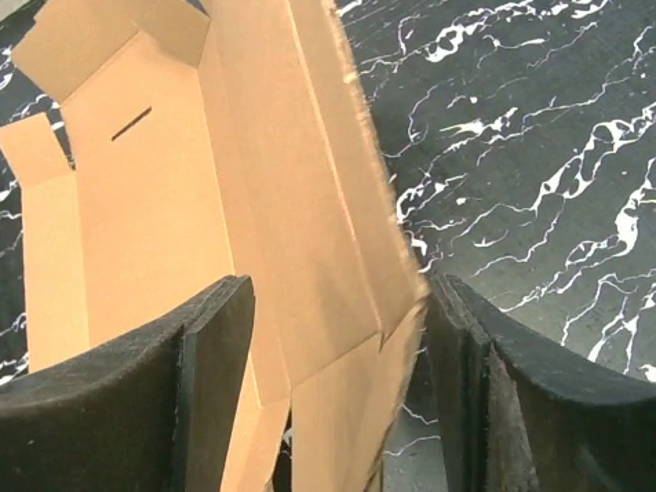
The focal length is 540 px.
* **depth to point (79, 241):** 50.7 centimeters
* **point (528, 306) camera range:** 38.5 centimeters
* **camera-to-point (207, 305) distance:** 11.9 centimeters
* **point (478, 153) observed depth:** 42.7 centimeters
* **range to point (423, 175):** 43.6 centimeters
